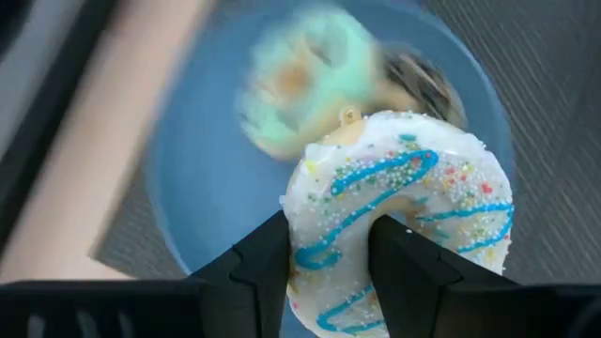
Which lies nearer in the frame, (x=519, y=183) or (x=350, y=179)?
(x=350, y=179)

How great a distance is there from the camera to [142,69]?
0.645ft

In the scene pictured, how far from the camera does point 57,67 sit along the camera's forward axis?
20.1cm

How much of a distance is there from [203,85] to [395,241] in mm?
144

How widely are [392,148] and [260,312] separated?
54 mm

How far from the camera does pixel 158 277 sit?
0.186 meters

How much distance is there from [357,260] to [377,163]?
0.030m

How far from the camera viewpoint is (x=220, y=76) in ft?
0.582

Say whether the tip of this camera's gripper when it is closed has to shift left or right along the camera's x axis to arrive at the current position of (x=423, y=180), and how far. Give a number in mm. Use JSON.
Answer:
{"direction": "right", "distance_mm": 24}

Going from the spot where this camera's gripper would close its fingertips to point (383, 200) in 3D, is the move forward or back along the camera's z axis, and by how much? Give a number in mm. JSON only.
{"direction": "back", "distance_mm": 22}

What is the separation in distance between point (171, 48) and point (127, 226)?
0.118 meters

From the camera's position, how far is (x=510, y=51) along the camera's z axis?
0.173m

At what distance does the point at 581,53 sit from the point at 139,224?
279mm

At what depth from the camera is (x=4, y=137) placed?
0.193 m

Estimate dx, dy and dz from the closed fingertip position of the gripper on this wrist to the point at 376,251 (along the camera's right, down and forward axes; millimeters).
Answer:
(12, 4, -18)

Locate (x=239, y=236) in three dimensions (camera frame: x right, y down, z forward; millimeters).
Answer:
(-36, 36, 173)

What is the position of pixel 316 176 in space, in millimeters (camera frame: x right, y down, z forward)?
(4, 1, 87)

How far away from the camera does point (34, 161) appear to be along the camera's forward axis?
199 millimetres

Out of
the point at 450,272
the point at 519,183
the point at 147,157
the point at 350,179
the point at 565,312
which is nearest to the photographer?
the point at 565,312

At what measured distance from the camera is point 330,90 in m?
0.130

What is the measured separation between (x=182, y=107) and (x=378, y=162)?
0.131m

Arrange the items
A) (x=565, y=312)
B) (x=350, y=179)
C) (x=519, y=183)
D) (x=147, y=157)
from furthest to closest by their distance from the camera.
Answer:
(x=147, y=157) > (x=519, y=183) > (x=350, y=179) > (x=565, y=312)

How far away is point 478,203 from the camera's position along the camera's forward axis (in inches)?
3.50

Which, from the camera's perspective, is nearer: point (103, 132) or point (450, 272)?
point (450, 272)

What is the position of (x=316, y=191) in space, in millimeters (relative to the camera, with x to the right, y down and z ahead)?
(4, 5, 87)

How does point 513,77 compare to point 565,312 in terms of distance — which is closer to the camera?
point 565,312

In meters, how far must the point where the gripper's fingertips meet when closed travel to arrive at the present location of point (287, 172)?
0.072
